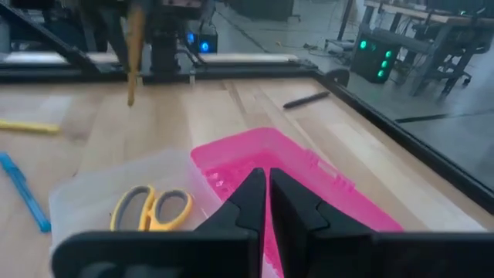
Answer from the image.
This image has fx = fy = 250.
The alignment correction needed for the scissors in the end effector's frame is 4.4 inches to the left and 3.9 inches down.
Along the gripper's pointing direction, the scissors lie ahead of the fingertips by 4.2 inches.
